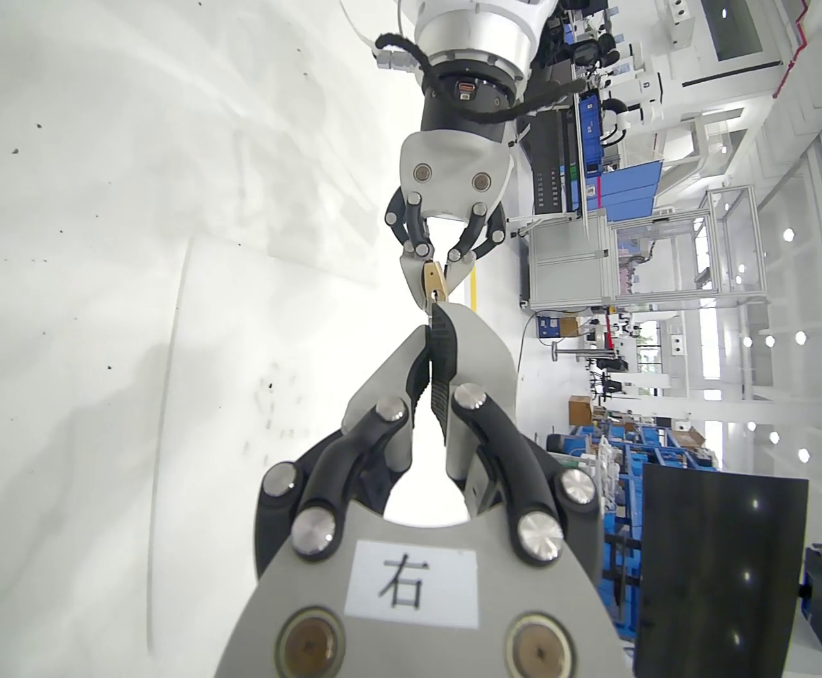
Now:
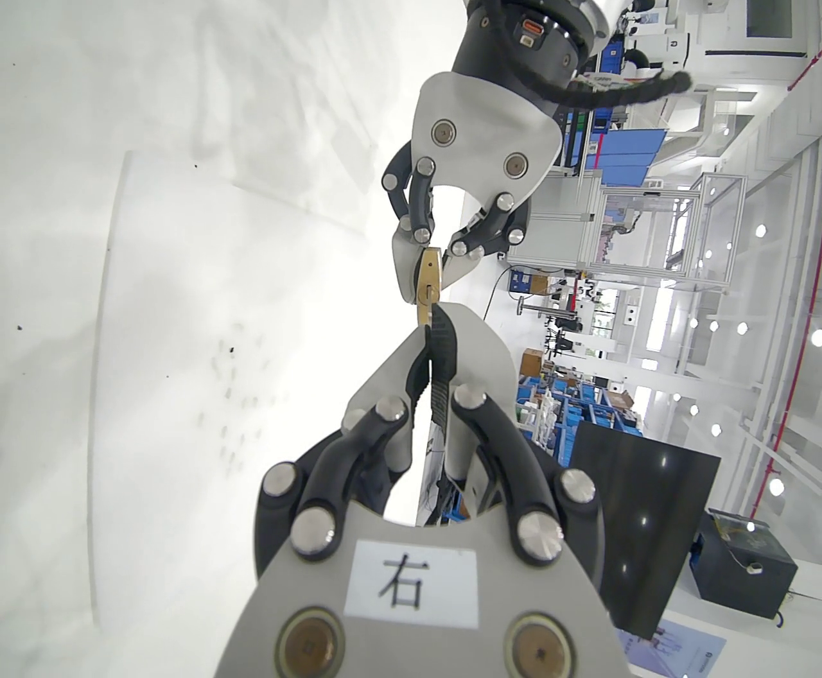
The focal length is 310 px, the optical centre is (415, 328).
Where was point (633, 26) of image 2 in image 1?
[606, 79]
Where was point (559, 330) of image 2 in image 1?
[602, 372]
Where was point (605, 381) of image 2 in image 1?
[668, 421]
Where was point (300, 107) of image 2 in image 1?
[314, 189]
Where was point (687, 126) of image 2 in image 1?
[683, 153]
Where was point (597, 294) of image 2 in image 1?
[635, 328]
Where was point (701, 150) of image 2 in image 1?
[704, 172]
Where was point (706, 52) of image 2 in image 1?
[683, 85]
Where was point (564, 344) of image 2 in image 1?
[612, 386]
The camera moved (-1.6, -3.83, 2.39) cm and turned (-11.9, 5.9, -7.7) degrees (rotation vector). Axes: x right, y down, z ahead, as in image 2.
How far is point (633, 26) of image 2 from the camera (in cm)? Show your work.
Match in image 1: (606, 79)
Lens distortion: too large to triangulate
Depth by eye ≈ 308.3 cm
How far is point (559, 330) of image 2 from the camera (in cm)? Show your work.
Match in image 1: (602, 372)
Lens distortion: small
Without the rotation = (602, 372) rotated by (11.9, -5.9, 7.7) degrees = (556, 328)
Parallax in x = 556 - 559 = -3 px, too small to triangulate
Depth by eye ≈ 640.7 cm
